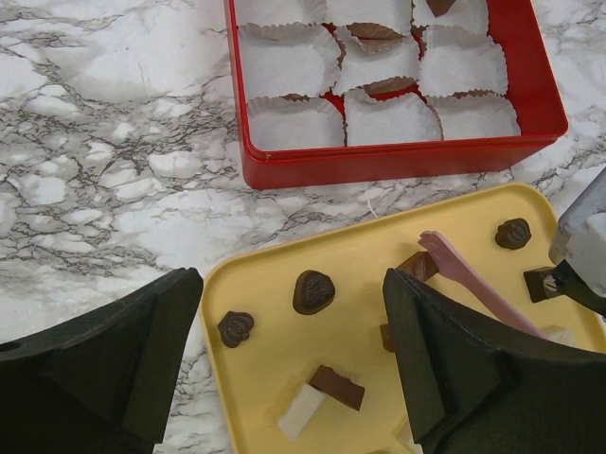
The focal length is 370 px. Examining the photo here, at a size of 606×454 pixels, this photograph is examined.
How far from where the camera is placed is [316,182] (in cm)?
29.4

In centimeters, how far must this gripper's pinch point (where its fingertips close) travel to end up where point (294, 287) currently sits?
13.3

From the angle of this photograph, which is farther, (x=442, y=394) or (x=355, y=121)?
(x=355, y=121)

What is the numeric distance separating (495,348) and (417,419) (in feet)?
0.17

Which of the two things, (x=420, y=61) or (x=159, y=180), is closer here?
(x=159, y=180)

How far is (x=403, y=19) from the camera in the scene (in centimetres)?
34.0

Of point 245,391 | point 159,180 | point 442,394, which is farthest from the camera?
point 159,180

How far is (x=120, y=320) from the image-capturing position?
9.1cm

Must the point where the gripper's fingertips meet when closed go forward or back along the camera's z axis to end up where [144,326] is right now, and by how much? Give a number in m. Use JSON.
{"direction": "back", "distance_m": 0.047}

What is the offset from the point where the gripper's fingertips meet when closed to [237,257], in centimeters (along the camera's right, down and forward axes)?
(-4.3, 0.0, 11.9)

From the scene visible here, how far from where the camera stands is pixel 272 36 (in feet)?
1.01

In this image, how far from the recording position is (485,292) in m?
0.26

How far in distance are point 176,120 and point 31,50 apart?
124 mm

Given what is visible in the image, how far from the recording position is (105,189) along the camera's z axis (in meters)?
0.28

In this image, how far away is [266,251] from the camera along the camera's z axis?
27.4cm

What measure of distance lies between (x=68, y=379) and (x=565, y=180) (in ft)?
1.35

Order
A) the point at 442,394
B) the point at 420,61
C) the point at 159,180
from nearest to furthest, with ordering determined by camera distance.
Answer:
1. the point at 442,394
2. the point at 159,180
3. the point at 420,61

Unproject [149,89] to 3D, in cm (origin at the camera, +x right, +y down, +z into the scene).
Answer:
(-12.7, -11.5, 29.8)

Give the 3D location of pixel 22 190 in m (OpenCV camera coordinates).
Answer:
(-0.205, -0.030, 0.265)

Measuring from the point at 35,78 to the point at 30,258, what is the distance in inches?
5.56

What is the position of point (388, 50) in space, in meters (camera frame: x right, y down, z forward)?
(0.075, -0.164, 0.334)

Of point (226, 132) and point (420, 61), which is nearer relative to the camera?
point (226, 132)

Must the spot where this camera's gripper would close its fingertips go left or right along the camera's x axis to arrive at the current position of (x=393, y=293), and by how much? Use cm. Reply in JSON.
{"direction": "right", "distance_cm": 3.9}

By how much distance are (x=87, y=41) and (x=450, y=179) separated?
32.5 centimetres

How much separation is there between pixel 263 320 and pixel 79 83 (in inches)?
9.24

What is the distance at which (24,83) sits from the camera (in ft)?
0.92

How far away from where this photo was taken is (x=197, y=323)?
26.5 centimetres
